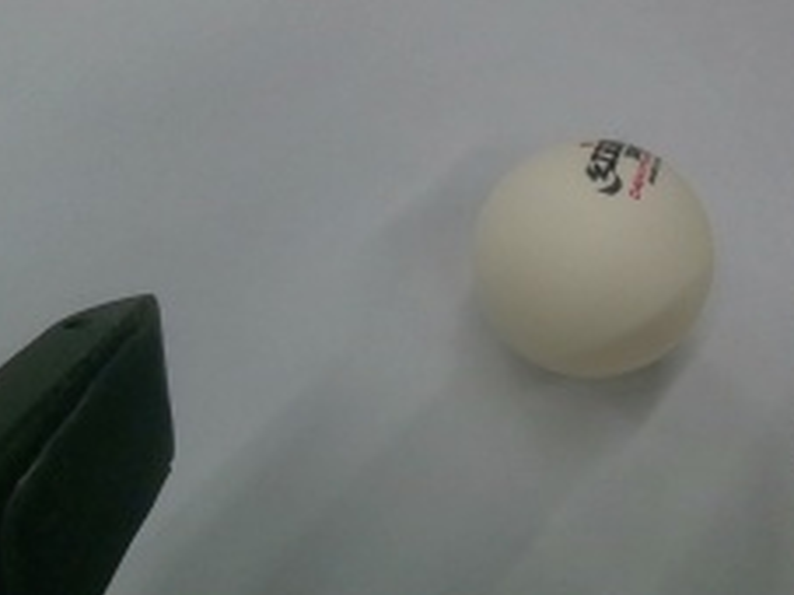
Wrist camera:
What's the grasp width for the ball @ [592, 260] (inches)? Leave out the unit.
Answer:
1.5
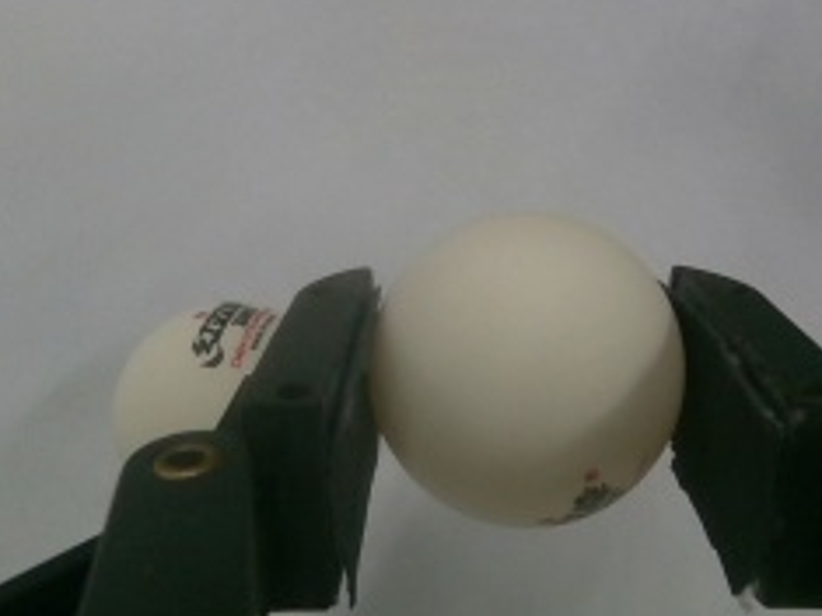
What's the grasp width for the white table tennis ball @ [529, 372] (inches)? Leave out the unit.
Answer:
1.3
